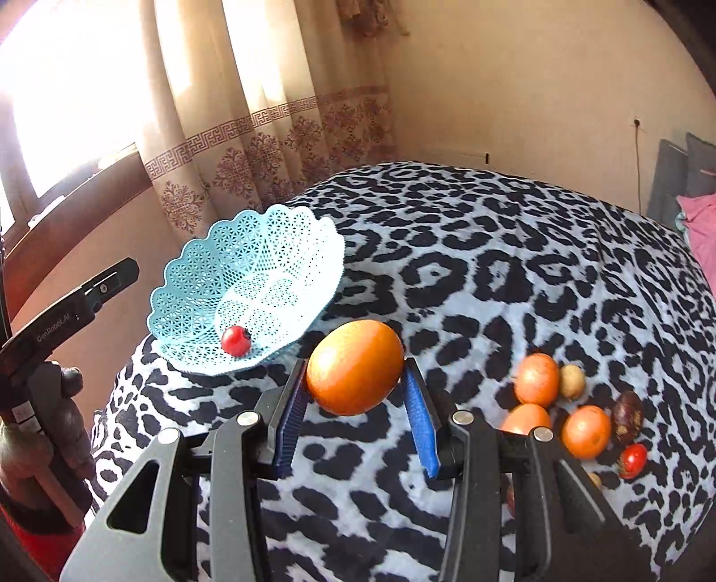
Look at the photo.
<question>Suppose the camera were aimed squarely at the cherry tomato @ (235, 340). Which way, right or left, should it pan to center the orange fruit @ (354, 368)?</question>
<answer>right</answer>
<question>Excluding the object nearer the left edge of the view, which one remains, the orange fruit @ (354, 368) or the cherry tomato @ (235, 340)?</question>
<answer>the orange fruit</answer>
